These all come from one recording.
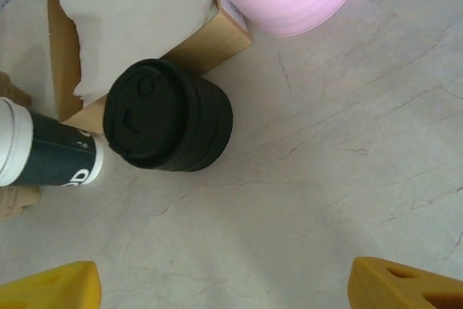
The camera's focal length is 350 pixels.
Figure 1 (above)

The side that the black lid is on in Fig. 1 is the left.
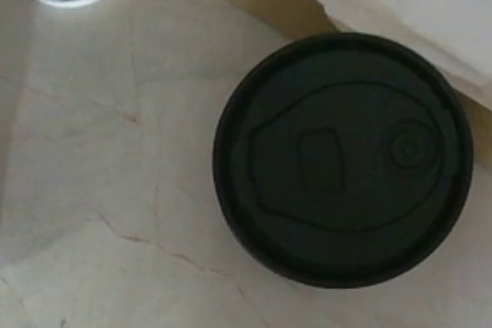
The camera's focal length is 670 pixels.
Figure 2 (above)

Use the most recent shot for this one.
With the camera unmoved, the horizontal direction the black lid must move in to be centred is left.
